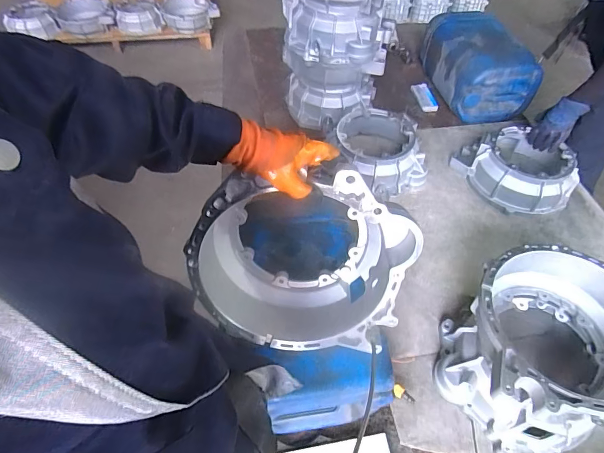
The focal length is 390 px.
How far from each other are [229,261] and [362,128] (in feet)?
2.871

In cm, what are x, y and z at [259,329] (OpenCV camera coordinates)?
(-7.1, 17.5, 66.9)

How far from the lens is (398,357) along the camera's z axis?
886 mm

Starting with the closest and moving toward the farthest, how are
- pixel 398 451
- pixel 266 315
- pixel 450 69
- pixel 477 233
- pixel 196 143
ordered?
pixel 196 143 < pixel 266 315 < pixel 398 451 < pixel 477 233 < pixel 450 69

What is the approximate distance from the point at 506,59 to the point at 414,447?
1.228 meters

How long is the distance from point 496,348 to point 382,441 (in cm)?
29.5

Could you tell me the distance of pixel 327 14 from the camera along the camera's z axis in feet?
3.844

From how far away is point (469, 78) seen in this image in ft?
4.340

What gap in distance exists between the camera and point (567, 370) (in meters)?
0.855

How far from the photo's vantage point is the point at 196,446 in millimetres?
231

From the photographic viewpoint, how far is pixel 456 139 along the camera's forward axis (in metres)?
1.378

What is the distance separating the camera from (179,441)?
21.4 cm

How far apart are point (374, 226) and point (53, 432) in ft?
1.767

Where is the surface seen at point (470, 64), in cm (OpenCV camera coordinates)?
(58.4, -56.2, 131.1)

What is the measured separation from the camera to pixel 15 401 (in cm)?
14.2

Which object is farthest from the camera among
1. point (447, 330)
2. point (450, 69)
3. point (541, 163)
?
point (450, 69)

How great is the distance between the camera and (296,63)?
1320mm

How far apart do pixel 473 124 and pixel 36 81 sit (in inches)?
56.99

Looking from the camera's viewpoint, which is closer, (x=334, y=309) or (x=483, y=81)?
(x=334, y=309)

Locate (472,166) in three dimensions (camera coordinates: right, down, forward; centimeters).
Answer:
(53.9, -18.9, 119.9)

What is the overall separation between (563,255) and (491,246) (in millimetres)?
310

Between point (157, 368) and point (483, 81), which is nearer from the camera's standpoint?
point (157, 368)
